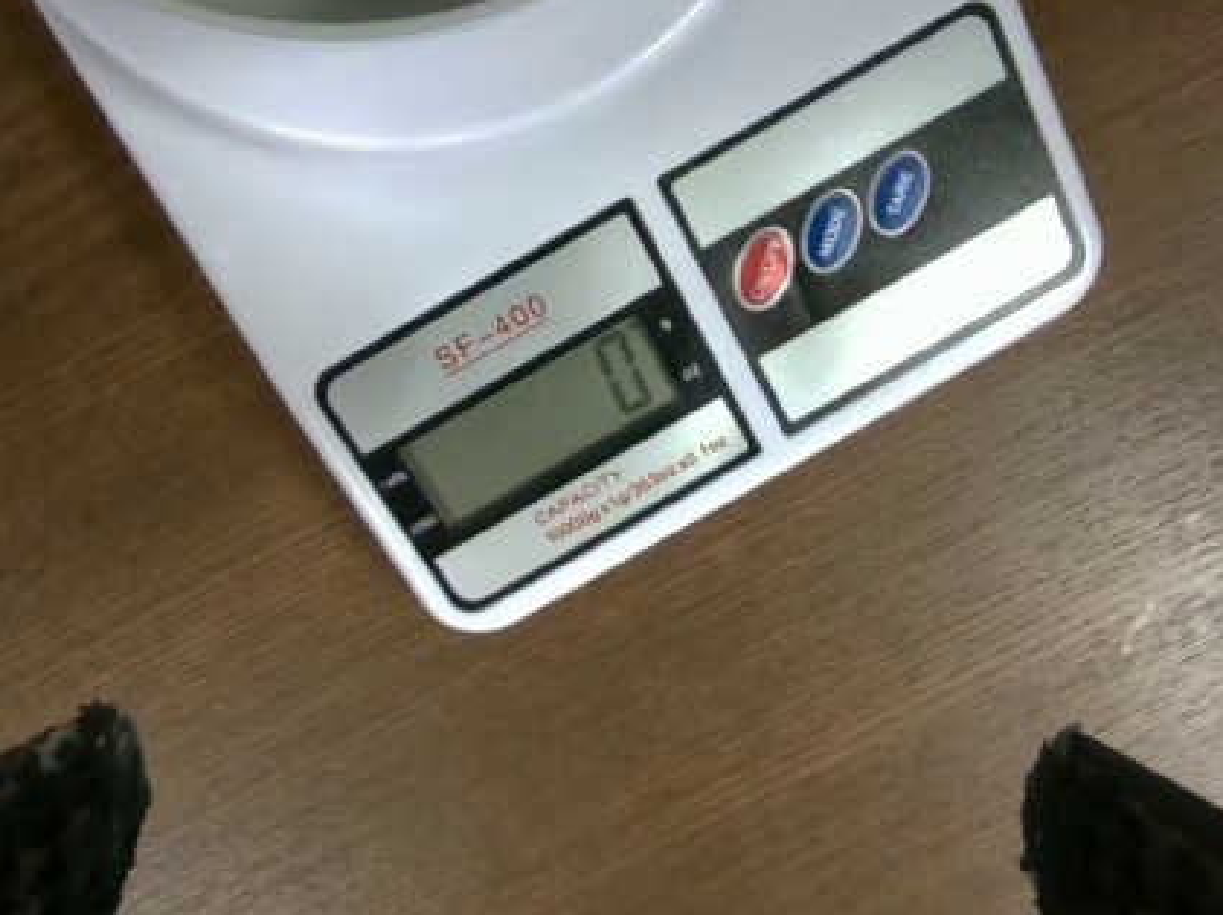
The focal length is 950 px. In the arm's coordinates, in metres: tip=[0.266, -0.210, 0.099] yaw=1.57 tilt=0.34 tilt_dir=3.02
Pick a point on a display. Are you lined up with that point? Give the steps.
Display: pixel (596, 387)
Where the gripper would land: (580, 558)
Error right in the picture ≈ 0.003 m
Error up in the picture ≈ 0.034 m
Picture right, in the arm's axes = (cos(yaw), sin(yaw)) = (cos(1.57), sin(1.57)) = (0.001, 1.000)
Picture up, in the arm's axes = (-sin(yaw), cos(yaw)) = (-1.000, 0.001)
Move = error right · picture right + error up · picture up = 0.003 · (0.001, 1.000) + 0.034 · (-1.000, 0.001) = (-0.034, 0.003) m
Goal = tip + move = (0.266, -0.210) + (-0.034, 0.003) = (0.232, -0.207) m
Distance to move = √((-0.034)² + 0.003²) = 0.034 m
Lined up (within 0.02 m)? 0.034 ≥ 0.02, so no
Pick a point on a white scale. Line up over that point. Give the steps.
White scale: pixel (617, 181)
Where the gripper would land: (580, 558)
Error right in the picture ≈ 0.006 m
Error up in the picture ≈ 0.071 m
Picture right, in the arm's axes = (cos(yaw), sin(yaw)) = (cos(1.57), sin(1.57)) = (0.001, 1.000)
Picture up, in the arm's axes = (-sin(yaw), cos(yaw)) = (-1.000, 0.001)
Move = error right · picture right + error up · picture up = 0.006 · (0.001, 1.000) + 0.071 · (-1.000, 0.001) = (-0.071, 0.006) m
Goal = tip + move = (0.266, -0.210) + (-0.071, 0.006) = (0.195, -0.204) m
Distance to move = √((-0.071)² + 0.006²) = 0.071 m
Lined up to begin with (within 0.02 m)? 0.071 ≥ 0.02, so no
